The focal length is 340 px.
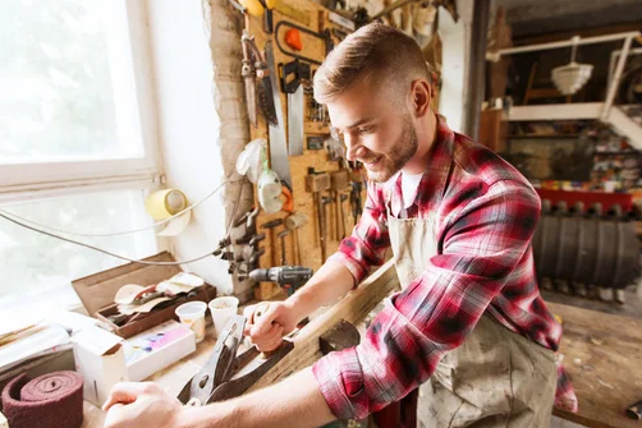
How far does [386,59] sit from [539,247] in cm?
375

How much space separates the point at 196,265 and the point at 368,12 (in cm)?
216

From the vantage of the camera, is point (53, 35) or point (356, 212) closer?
point (53, 35)

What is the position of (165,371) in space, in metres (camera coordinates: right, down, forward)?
(-0.52, 0.53, 1.17)

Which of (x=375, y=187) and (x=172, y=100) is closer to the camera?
(x=375, y=187)

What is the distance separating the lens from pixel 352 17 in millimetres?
2072

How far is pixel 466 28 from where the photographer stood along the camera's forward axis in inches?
139

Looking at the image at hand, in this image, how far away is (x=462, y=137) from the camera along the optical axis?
919 millimetres

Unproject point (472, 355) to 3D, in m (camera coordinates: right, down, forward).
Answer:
(0.41, 0.38, 0.90)

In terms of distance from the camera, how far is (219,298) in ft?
4.76

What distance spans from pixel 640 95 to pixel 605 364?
18.8 ft

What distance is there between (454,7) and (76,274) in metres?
4.00

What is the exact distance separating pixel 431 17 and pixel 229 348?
3.27 metres

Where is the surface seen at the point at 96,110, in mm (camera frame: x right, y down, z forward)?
(-941, -436, 1452)

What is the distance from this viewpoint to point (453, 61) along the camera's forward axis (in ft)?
12.4

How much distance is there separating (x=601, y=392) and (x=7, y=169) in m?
2.32

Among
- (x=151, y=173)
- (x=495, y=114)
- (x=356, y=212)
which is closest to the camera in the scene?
(x=151, y=173)

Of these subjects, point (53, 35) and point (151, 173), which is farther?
point (151, 173)

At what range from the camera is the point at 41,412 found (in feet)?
2.77

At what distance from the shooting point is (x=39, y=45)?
4.18 ft

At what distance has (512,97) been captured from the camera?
6230 millimetres

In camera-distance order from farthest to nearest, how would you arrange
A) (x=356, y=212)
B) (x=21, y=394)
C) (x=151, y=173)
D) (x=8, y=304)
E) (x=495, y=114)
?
1. (x=495, y=114)
2. (x=356, y=212)
3. (x=151, y=173)
4. (x=8, y=304)
5. (x=21, y=394)

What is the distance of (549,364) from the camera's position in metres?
0.95
